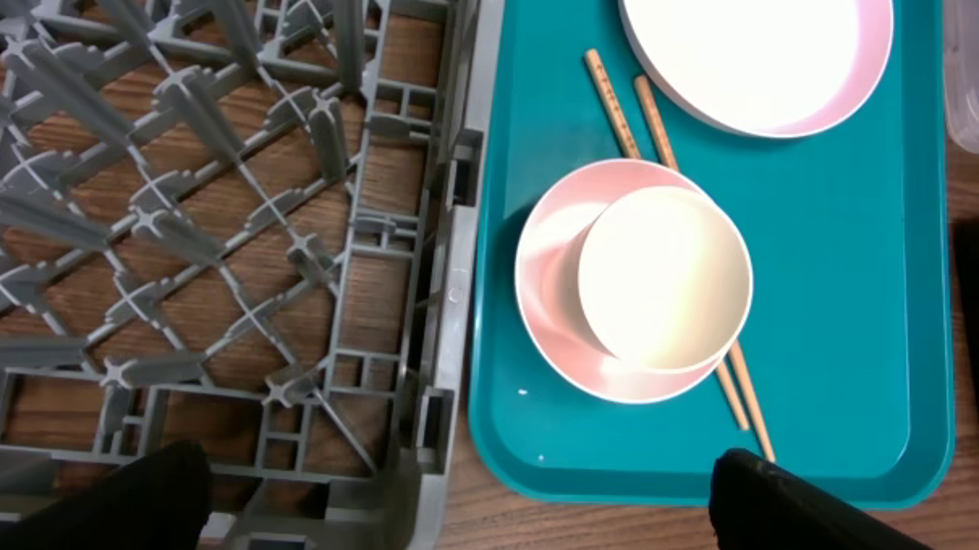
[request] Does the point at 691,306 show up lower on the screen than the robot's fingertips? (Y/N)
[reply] N
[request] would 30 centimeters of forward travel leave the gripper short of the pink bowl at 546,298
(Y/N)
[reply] N
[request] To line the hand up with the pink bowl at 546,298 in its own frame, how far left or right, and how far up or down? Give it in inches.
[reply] right by 1.6 inches, down by 1.7 inches
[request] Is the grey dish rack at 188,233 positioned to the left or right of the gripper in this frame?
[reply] left
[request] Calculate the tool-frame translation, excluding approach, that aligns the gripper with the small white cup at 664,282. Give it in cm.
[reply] right by 8.6 centimeters, down by 2.5 centimeters
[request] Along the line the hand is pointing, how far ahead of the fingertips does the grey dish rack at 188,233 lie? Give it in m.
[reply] 0.123 meters
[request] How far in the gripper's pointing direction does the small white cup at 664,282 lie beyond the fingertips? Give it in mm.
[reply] 129 millimeters
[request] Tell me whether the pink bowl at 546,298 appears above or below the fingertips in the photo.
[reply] above
